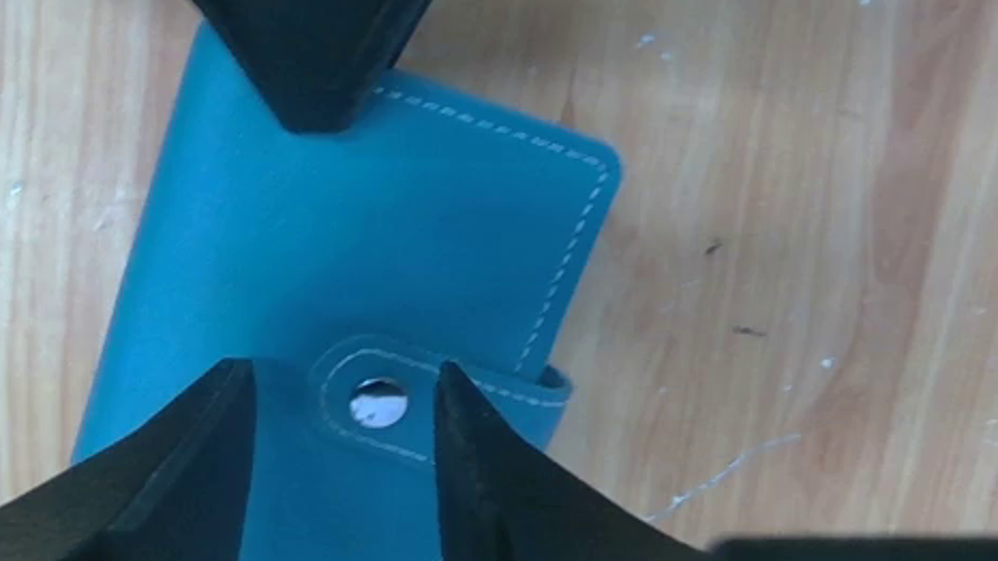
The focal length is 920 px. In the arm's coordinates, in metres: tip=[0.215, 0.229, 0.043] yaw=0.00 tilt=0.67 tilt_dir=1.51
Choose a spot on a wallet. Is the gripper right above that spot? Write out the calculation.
Wallet: at (358, 255)
Spot straight below the gripper: (336, 374)
Error right in the picture: about 0.004 m
Error up in the picture: about 0.019 m
Picture right, in the arm's axes = (cos(yaw), sin(yaw)) = (cos(0.00), sin(0.00)) = (1.000, 0.000)
Picture up, in the arm's axes = (-sin(yaw), cos(yaw)) = (0.000, 1.000)
Move = error right * picture right + error up * picture up = 0.004 * (1.000, 0.000) + 0.019 * (0.000, 1.000) = (0.004, 0.019) m
Goal = tip + move = (0.215, 0.229) + (0.004, 0.019) = (0.219, 0.248) m
Length of the move = sqrt(0.004^2 + 0.019^2) = 0.019 m
Lined up (within 0.02 m)? 0.019 < 0.02, so yes
